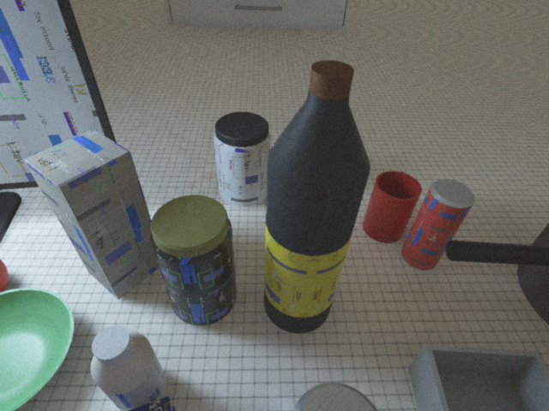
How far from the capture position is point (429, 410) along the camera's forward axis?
0.34 meters

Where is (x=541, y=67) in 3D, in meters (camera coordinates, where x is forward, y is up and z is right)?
(1.083, 0.433, 0.836)

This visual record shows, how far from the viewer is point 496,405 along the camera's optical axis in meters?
0.37

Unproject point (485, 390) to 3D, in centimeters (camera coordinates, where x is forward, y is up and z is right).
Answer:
(38.3, -20.6, 23.3)

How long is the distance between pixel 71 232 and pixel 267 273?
9.02 inches

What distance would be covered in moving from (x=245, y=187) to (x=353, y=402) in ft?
1.14

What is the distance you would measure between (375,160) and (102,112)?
0.49 meters

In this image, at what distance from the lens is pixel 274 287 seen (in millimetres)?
381

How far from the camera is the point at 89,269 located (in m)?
0.46

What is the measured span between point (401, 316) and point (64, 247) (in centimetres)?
48.4

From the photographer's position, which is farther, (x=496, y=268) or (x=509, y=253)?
(x=496, y=268)

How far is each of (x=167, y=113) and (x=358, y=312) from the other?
609 mm

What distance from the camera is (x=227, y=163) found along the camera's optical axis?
520 millimetres

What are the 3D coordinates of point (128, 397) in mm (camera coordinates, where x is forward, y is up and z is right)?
(318, -177, -134)

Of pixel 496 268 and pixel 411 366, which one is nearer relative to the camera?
pixel 411 366

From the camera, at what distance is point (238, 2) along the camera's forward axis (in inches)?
46.95

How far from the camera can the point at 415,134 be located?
2.523 ft

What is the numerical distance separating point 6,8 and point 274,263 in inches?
14.19

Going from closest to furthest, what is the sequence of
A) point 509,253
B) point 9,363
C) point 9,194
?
point 509,253 → point 9,363 → point 9,194

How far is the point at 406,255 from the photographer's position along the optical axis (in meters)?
0.50

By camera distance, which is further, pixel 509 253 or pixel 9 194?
pixel 9 194

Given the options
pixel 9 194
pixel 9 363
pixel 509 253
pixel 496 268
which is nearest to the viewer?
pixel 509 253

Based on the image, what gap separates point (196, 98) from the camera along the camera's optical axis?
85.7 cm
